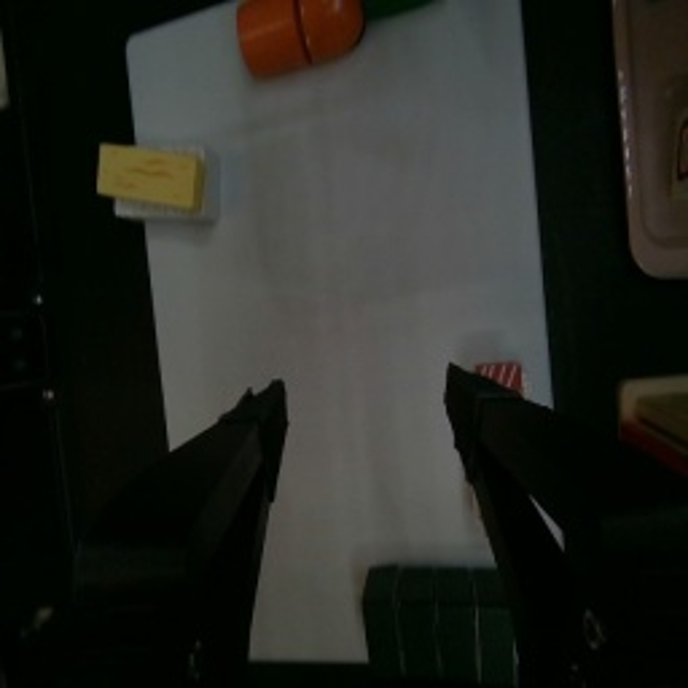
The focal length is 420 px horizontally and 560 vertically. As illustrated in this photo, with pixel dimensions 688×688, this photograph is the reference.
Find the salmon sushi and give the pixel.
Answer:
[506, 377]

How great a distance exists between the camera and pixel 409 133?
0.278 metres

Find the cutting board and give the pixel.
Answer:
(337,243)

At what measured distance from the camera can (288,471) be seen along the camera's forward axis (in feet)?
0.987

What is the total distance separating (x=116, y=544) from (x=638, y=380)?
11.42 inches

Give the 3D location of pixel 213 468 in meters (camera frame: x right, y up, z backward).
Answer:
(-0.028, -0.020, -0.089)

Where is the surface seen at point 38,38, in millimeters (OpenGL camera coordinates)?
(-248, 183, -337)

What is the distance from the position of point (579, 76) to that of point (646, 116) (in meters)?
0.043

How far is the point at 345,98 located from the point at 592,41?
0.513ft

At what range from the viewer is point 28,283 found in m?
0.339

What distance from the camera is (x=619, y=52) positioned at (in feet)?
0.822

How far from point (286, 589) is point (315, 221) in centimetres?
19.9

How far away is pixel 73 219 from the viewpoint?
328mm

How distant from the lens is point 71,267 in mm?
328

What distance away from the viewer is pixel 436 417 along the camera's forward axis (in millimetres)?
281

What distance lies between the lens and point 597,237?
262 millimetres
